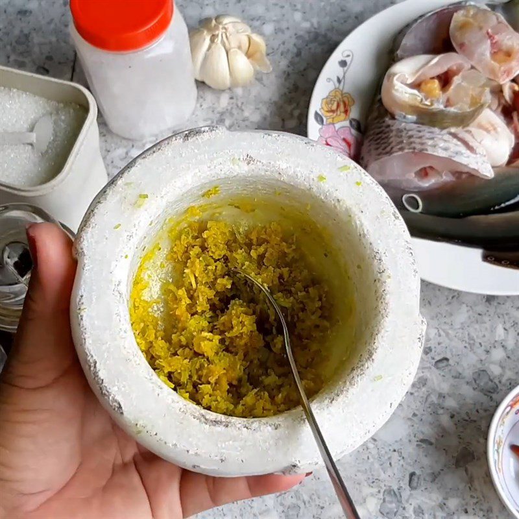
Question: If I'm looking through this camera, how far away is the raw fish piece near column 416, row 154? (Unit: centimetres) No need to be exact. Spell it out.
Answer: Fifty-four centimetres

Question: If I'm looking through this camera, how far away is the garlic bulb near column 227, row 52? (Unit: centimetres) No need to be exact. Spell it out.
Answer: Fifty-six centimetres

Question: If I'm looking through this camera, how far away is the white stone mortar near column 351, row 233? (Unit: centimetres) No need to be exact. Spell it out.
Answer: Forty-one centimetres

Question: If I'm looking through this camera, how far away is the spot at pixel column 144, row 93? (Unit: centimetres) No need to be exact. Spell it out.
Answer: Fifty-four centimetres

